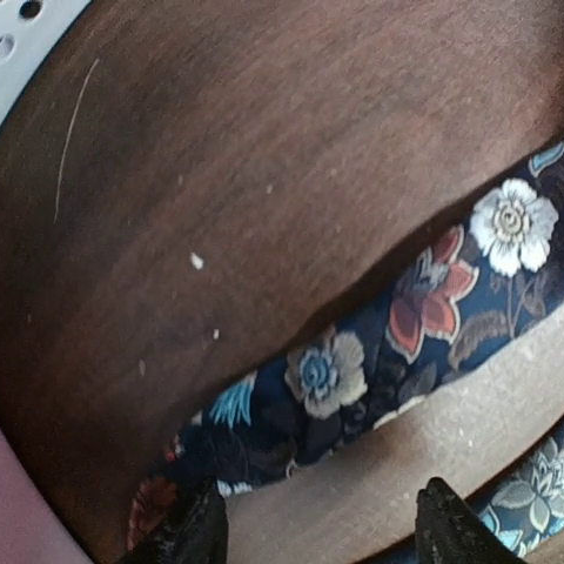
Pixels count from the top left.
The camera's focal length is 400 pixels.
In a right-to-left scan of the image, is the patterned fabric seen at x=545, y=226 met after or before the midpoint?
before
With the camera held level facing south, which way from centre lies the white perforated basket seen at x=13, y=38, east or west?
east
